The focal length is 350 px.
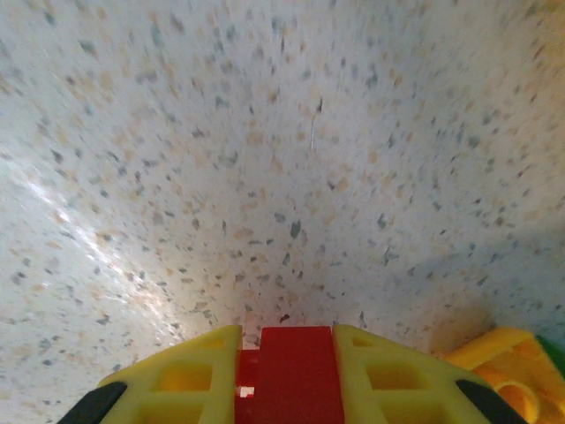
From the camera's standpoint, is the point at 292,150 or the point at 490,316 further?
the point at 490,316

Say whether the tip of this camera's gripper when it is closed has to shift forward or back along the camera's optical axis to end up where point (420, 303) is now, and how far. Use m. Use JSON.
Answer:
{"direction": "forward", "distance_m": 0.022}

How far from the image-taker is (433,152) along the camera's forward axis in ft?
0.327

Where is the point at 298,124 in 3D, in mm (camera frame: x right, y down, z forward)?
(4, -24, 91)

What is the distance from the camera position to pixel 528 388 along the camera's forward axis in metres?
0.102

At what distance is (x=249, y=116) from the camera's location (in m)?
0.088

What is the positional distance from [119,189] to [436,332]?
11.2cm

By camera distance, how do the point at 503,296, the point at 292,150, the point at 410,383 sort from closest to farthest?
the point at 410,383 < the point at 292,150 < the point at 503,296

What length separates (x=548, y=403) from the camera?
0.102 m

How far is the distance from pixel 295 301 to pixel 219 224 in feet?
0.112

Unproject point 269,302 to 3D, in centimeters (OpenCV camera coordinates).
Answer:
(-0.4, 2.7, 10.6)

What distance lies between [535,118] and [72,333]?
14.9cm

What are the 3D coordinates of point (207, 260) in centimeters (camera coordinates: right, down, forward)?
(-2.2, 1.3, 9.8)

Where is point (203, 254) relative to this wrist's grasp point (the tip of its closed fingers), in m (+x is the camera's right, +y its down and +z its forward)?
(-0.024, -0.024, 0.004)

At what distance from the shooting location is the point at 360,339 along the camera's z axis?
3.18 inches

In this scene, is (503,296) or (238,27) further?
(503,296)

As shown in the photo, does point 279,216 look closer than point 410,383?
No

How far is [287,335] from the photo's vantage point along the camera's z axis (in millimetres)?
93

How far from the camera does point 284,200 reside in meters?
0.096

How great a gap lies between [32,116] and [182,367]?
67mm

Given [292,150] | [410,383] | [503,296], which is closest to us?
[410,383]

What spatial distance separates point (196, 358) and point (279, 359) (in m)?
0.023

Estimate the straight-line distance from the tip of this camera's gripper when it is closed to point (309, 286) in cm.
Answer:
2.0

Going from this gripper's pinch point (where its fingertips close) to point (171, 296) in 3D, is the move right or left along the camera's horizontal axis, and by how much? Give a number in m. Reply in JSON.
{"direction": "left", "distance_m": 0.034}

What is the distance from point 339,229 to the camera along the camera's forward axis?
0.335 ft

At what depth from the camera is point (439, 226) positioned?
107mm

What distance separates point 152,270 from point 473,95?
4.05 inches
